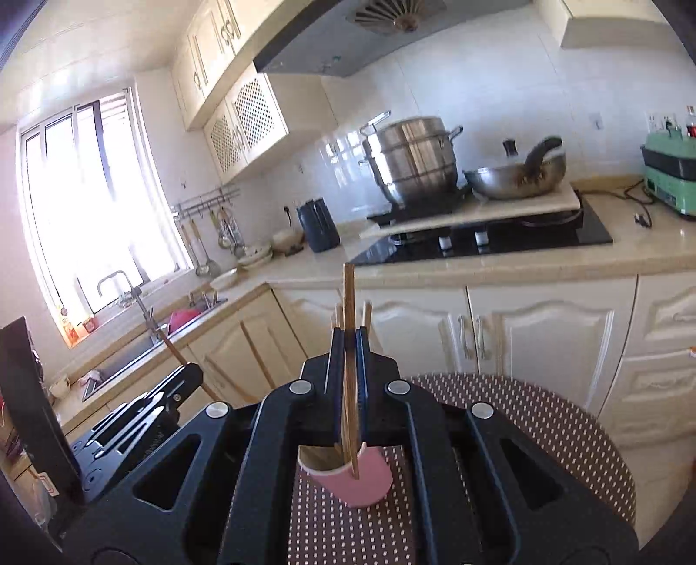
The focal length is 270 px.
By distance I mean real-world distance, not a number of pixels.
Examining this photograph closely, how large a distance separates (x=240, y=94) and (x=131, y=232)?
0.972 metres

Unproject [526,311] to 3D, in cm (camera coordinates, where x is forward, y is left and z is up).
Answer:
(49.0, -38.6, -9.6)

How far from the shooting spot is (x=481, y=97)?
2.516 ft

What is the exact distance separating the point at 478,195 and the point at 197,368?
859mm

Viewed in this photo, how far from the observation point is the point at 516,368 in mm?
562

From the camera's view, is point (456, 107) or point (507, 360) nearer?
point (507, 360)

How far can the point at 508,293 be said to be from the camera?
0.498 metres

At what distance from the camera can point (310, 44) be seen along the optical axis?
645 mm

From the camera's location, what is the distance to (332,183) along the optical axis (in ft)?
4.686

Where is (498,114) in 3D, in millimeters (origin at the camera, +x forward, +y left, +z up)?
(765, -551, 569)

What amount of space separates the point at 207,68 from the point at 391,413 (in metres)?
1.540

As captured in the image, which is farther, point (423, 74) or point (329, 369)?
point (423, 74)

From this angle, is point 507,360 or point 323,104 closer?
point 507,360

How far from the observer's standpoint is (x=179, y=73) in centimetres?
108.3

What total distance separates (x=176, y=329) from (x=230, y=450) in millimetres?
1167

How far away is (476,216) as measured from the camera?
59.1 cm

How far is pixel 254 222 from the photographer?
1655 mm
